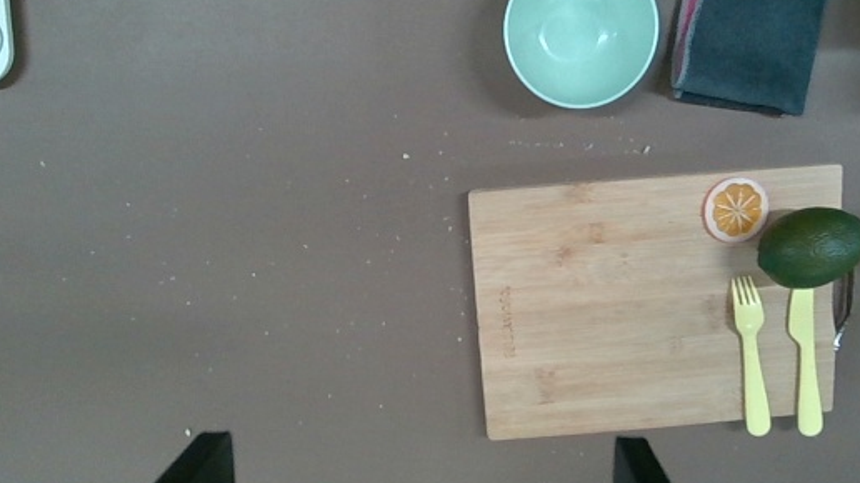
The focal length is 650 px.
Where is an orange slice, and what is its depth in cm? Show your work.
Location: (737, 205)
Edge pixels: (735, 177), (735, 242)
Size in the image = 242 - 177 = 65 px
Physical size ~ 5.7 cm
Distance from the camera = focal length * physical size / size in the image = 650 * 5.7 / 65 = 57.0 cm
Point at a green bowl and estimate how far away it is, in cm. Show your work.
Location: (580, 14)
Edge pixels: (504, 28), (657, 28)
Size in the image = 657 - 504 = 153 px
Physical size ~ 12.0 cm
Distance from the camera = focal length * physical size / size in the image = 650 * 12.0 / 153 = 51.0 cm
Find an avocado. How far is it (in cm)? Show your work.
Location: (810, 247)
Edge pixels: (812, 207), (812, 287)
Size in the image = 287 - 207 = 80 px
Physical size ~ 6.5 cm
Distance from the camera = focal length * physical size / size in the image = 650 * 6.5 / 80 = 52.8 cm
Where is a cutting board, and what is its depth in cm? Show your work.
Location: (604, 277)
Edge pixels: (654, 178), (673, 426)
Size in the image = sqrt((673 - 654)**2 + (426 - 178)**2) = 249 px
Physical size ~ 23.7 cm
Distance from the camera = focal length * physical size / size in the image = 650 * 23.7 / 249 = 61.9 cm
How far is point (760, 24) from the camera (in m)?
0.531
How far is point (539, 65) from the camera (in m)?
0.536
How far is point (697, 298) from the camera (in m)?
0.579
